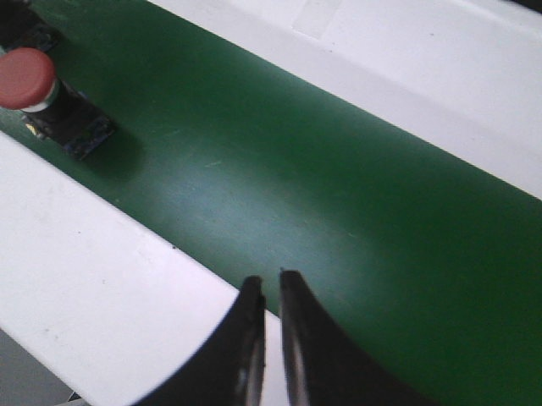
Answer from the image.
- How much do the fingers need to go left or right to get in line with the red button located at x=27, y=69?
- 13.8 cm left, roughly.
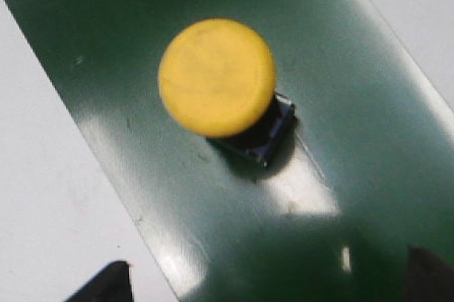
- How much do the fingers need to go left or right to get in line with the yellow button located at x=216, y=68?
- 1.8 cm left, roughly.
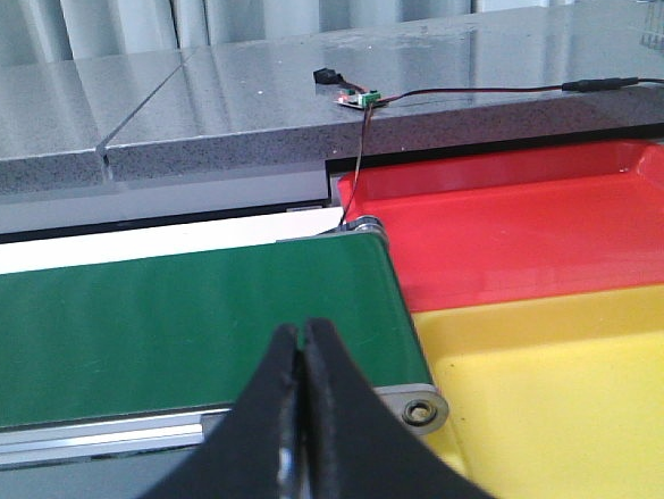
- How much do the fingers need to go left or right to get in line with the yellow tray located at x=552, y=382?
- 15.0 cm right, roughly.
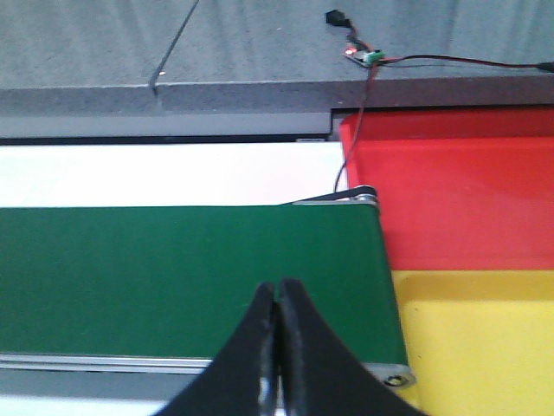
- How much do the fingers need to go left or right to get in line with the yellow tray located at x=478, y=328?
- 17.0 cm right, roughly.
